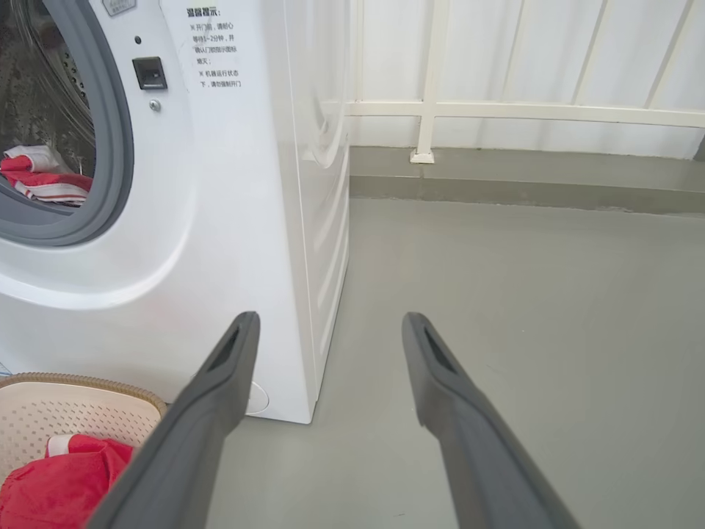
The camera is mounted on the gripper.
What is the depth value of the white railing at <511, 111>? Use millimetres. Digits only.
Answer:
1008
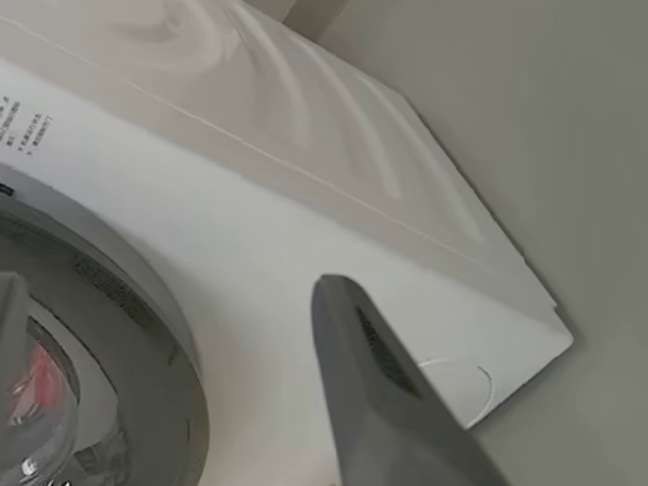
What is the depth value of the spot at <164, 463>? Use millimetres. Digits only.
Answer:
532
